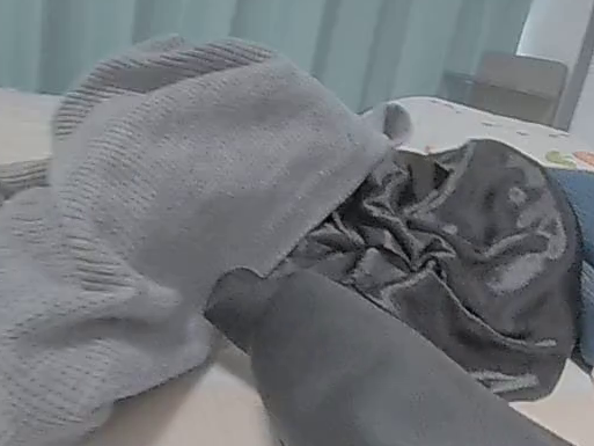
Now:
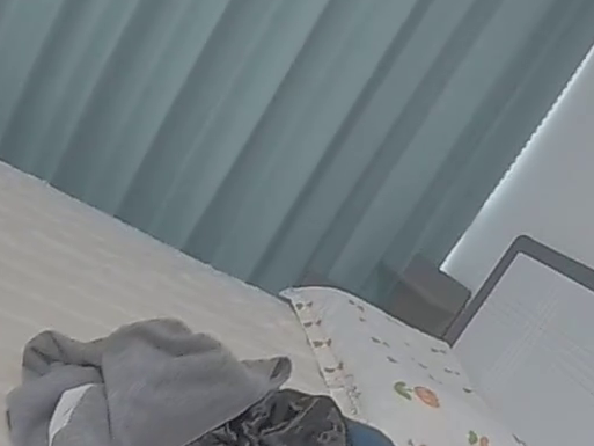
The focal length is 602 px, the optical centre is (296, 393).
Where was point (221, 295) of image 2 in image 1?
hidden
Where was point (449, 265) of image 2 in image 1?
[528, 46]
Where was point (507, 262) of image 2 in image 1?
out of view
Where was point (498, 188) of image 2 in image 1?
out of view
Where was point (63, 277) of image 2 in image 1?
[37, 147]
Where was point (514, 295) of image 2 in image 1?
out of view
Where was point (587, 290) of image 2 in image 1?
out of view
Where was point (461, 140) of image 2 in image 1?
out of view
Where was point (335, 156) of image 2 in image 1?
out of view
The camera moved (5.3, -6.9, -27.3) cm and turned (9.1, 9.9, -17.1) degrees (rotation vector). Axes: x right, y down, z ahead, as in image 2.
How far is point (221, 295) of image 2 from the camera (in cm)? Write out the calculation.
In image 1: hidden, so can't triangulate
Depth ~ 115.8 cm
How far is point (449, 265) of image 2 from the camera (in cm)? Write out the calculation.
In image 1: (528, 46)
Lens distortion: too large to triangulate
Depth ~ 176.9 cm
